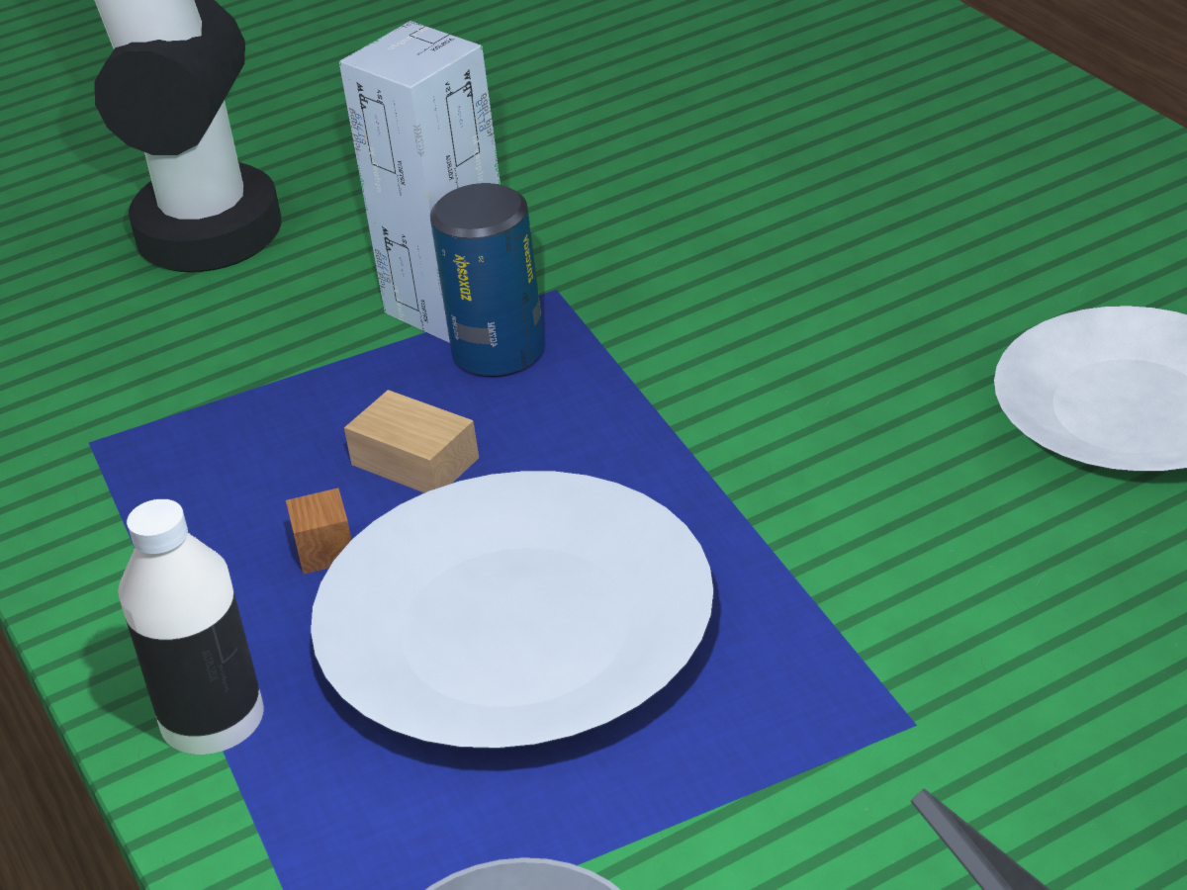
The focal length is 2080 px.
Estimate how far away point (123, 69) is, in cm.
149.0
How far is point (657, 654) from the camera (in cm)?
119.8
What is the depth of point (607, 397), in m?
1.418
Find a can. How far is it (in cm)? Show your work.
Position in the image: (488, 279)
Opposite edges: (475, 184), (499, 376)
Size in pixels = √((499 − 475)² + (376 − 184)²) = 193 px
Physical size ≈ 13.3 cm
Distance from the camera = focal length × physical size ÷ size in pixels = 2080 × 13.3 ÷ 193 = 143.3 cm
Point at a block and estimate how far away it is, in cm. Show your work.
Position in the image: (411, 442)
Opposite edges: (352, 420), (470, 464)
Size in pixels = √((470 − 352)² + (464 − 420)²) = 126 px
Physical size ≈ 8.3 cm
Distance from the camera = focal length × physical size ÷ size in pixels = 2080 × 8.3 ÷ 126 = 137.0 cm
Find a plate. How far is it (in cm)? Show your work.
Position in the image: (511, 609)
Opposite edges: (315, 648), (709, 569)
Size in pixels = √((709 − 315)² + (648 − 569)²) = 402 px
Physical size ≈ 23.7 cm
Distance from the camera = focal length × physical size ÷ size in pixels = 2080 × 23.7 ÷ 402 = 122.6 cm
